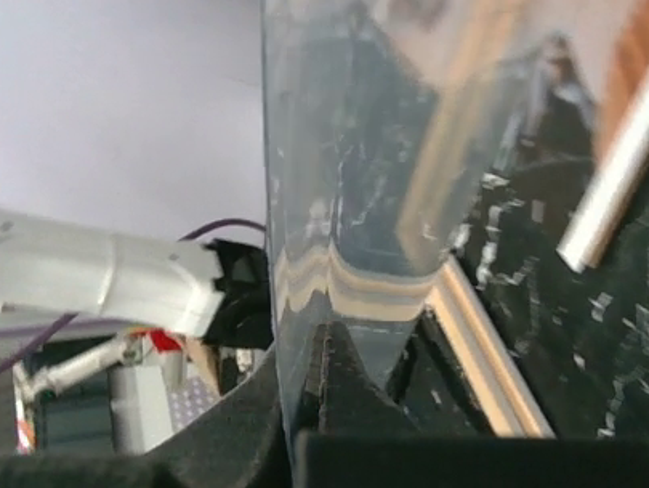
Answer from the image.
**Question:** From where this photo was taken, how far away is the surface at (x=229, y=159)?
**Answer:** 881 millimetres

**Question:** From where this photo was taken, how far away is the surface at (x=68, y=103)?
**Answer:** 779 millimetres

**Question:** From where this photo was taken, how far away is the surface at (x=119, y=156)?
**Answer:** 836 millimetres

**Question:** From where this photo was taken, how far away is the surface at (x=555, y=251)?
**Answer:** 360 millimetres

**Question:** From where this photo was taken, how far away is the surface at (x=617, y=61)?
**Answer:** 304 millimetres

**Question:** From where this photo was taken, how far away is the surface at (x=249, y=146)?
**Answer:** 878 millimetres

